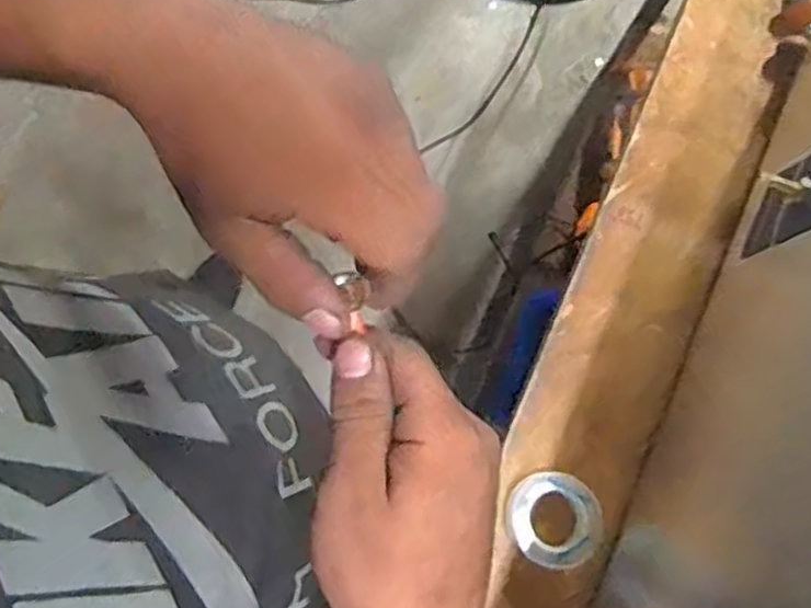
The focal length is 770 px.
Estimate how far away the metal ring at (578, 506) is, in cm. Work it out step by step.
Opposite edges: (554, 471), (554, 571)
True size ~ 7.0 cm
Size in pixels = 571 - 471 = 100 px
Depth = focal length * true size / size in pixels = 770 * 7.0 / 100 = 53.9 cm
